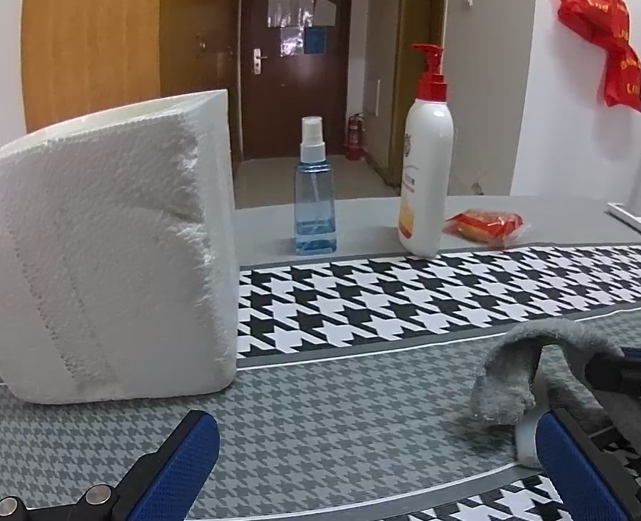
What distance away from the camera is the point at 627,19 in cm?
88.0

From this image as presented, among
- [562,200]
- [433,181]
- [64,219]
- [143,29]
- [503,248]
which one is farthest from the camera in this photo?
[143,29]

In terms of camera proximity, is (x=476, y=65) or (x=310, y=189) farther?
(x=476, y=65)

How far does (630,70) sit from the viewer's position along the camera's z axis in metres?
1.000

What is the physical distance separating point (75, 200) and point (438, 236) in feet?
0.988

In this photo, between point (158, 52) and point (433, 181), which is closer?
point (433, 181)

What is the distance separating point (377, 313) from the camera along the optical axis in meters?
0.285

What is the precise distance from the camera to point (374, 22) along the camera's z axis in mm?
2957

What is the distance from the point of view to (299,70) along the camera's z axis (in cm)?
339.7

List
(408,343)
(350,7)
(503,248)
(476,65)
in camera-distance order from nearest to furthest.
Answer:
(408,343)
(503,248)
(476,65)
(350,7)

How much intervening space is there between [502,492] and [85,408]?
0.832ft

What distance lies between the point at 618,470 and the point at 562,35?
5.082 ft

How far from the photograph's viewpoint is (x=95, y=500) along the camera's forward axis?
0.063m

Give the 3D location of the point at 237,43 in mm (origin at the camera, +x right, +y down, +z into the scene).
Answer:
(-839, -2045, 3164)

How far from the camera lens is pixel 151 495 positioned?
6.9 centimetres

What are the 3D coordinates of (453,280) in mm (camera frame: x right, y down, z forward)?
(116, 17, 321)

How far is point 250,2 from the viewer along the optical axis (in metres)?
3.013

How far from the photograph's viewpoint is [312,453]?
0.181m

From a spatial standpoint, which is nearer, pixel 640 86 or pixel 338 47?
pixel 640 86

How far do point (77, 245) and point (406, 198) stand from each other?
11.03 inches

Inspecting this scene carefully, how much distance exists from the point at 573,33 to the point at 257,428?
1593 mm

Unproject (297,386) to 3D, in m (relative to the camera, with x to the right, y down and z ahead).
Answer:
(-0.015, 0.075, 0.224)

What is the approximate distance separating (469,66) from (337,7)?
89.57 inches
